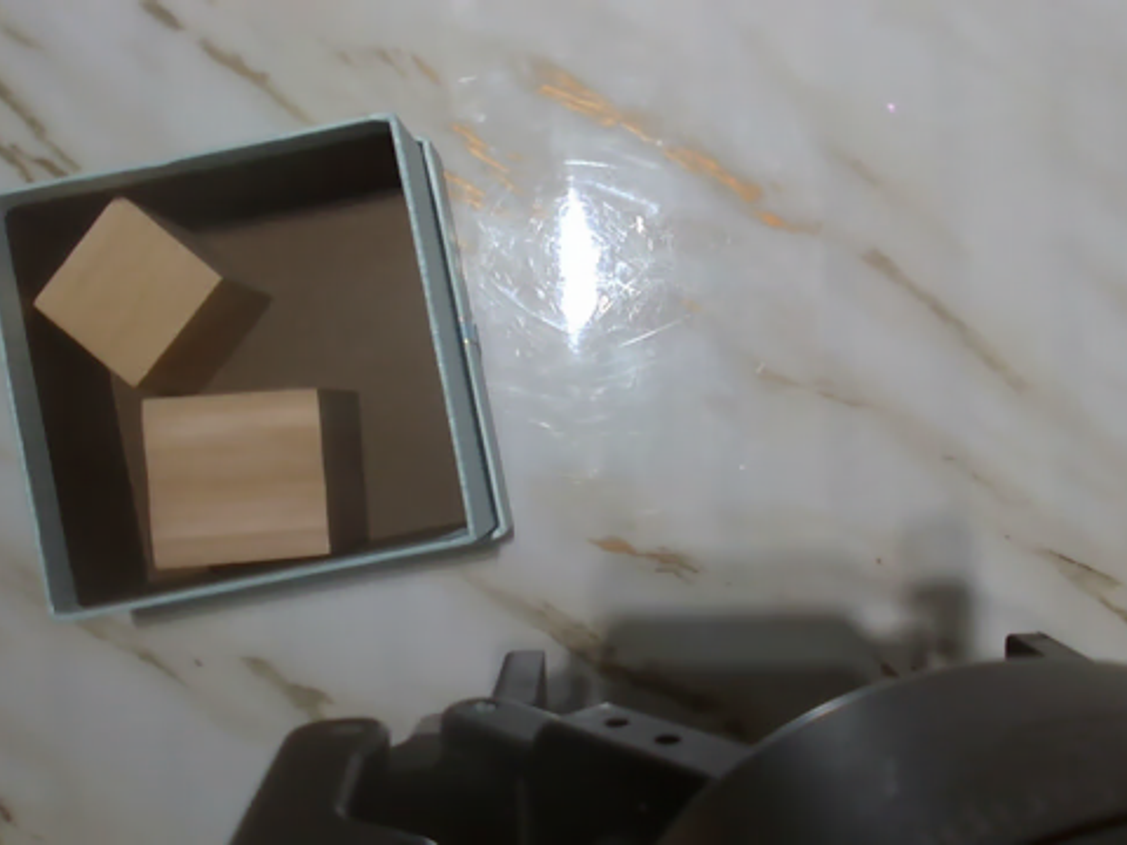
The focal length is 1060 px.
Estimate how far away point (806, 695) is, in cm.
42.7
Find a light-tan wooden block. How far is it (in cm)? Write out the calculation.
Position in the image: (139, 296)
Edge pixels: (104, 362), (192, 249)
Span in pixels = sqrt((192 - 104)^2 + (362 - 249)^2) = 143 px
Actual span ≈ 5.0 cm
Depth = focal length * actual span / span in pixels = 1060 * 5.0 / 143 = 37.1 cm
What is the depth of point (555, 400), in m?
0.427
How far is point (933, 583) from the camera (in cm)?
42.6
